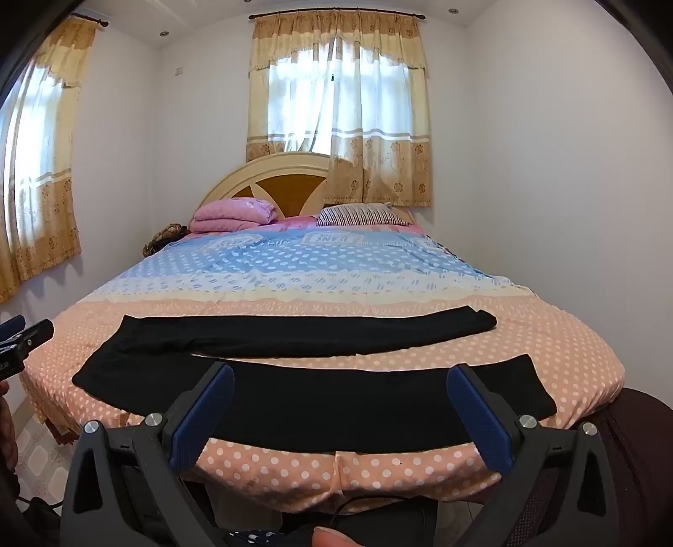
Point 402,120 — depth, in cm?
172.7 cm from the camera.

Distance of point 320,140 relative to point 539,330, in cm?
198.3 cm

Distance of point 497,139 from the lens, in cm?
Looks like 145.9 cm.

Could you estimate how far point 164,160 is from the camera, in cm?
Point 164,160 sits about 180.9 cm away.

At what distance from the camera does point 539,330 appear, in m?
Its depth is about 0.382 m.

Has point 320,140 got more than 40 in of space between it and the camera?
Yes

